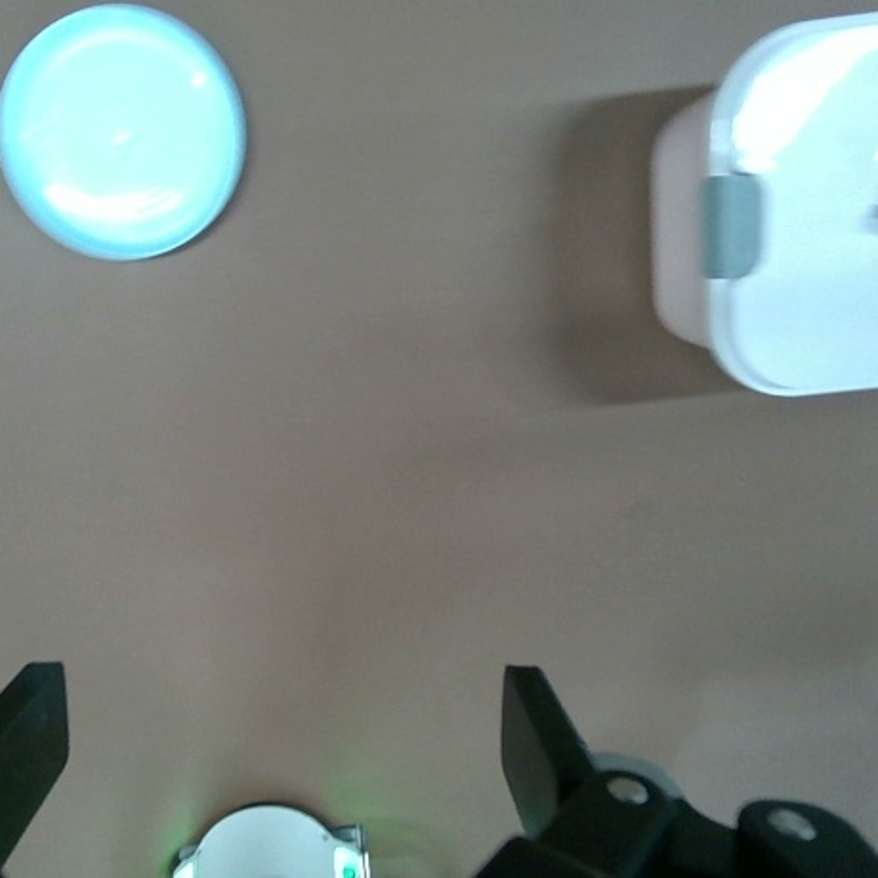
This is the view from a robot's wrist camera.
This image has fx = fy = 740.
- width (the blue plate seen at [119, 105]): 19.2 cm
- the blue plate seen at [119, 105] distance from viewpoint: 57.5 cm
